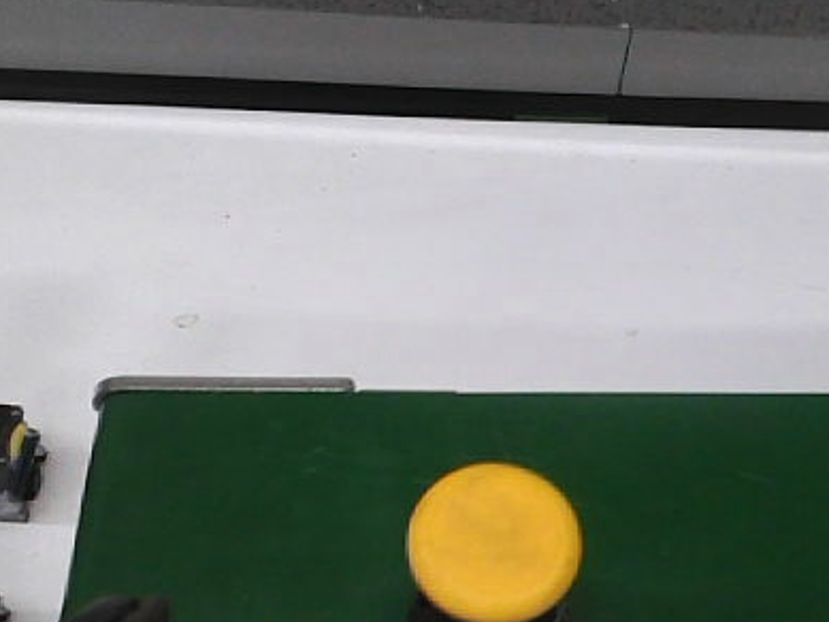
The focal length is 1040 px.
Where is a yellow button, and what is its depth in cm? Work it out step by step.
Position in the image: (495, 539)
Edges: (408, 544), (580, 544)
Apparent size = 580 - 408 = 172 px
True size ≈ 3.8 cm
Distance from the camera = focal length * true size / apparent size = 1040 * 3.8 / 172 = 23.0 cm
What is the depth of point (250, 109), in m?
0.47
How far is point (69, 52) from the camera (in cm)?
45.4
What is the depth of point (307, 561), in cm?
29.8
